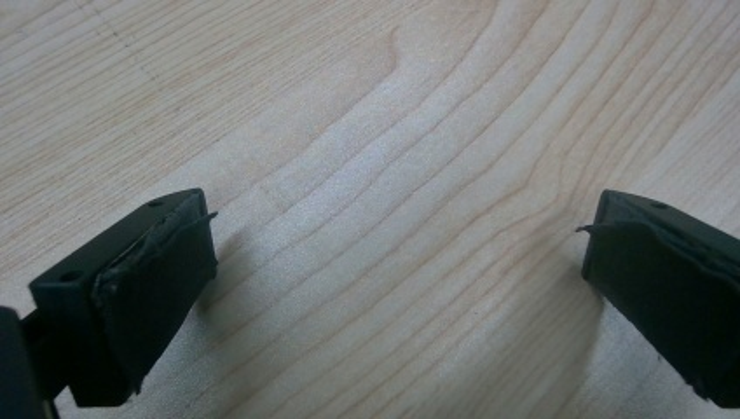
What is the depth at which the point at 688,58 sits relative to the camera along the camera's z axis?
0.127 meters

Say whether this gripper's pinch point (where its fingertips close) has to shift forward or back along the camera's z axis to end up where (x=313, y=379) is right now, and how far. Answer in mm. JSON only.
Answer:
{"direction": "back", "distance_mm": 23}

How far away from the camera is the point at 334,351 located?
0.297 ft

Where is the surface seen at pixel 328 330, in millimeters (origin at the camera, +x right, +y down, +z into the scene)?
(-10, 29, 92)

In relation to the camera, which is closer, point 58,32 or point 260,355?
point 260,355

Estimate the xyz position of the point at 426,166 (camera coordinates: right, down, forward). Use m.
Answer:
(0.016, -0.012, 0.110)

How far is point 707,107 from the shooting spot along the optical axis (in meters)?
0.119

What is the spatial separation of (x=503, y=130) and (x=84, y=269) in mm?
107

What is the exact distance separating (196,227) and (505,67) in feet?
0.347

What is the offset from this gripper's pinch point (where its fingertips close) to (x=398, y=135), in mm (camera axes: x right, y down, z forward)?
(-1, -24, 2)

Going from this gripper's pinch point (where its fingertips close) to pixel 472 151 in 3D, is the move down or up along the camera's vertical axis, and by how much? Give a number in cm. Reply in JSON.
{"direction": "up", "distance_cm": 1.9}

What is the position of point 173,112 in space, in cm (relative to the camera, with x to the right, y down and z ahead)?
(-6.1, -3.0, 11.7)

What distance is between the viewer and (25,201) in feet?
0.343

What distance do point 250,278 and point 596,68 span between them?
0.127 metres

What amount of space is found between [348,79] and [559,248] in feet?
0.265

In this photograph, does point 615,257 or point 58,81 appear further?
point 58,81

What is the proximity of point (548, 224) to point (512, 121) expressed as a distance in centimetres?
3.4

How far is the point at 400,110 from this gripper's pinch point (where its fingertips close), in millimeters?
33

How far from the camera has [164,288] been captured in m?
0.068

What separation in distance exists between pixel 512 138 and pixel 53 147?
0.137 metres

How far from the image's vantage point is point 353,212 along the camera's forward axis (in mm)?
104

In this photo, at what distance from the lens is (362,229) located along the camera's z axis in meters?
0.102

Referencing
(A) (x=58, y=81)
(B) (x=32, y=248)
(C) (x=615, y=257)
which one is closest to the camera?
(C) (x=615, y=257)

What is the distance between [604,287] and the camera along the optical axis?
8.2 centimetres

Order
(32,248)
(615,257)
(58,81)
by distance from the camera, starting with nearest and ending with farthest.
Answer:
(615,257)
(32,248)
(58,81)

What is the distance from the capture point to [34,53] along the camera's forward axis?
0.410 feet

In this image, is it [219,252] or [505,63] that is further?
[505,63]
